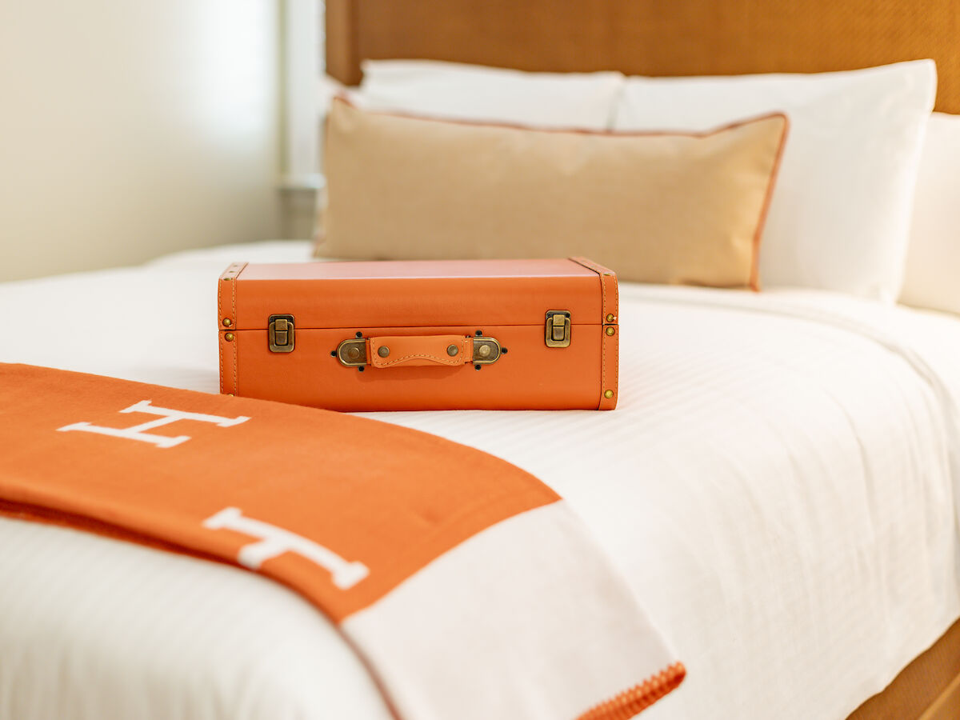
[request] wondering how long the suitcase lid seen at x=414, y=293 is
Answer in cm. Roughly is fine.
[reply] I make the suitcase lid seen at x=414, y=293 about 43 cm.
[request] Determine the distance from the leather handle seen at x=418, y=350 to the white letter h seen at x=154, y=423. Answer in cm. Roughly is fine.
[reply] I get 30 cm.
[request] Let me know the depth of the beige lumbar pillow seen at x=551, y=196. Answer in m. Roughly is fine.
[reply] Roughly 2.38 m.
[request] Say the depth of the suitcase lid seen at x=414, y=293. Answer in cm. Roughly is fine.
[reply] About 157 cm.
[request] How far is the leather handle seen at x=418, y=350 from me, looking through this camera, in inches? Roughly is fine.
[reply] I'd say 61 in.
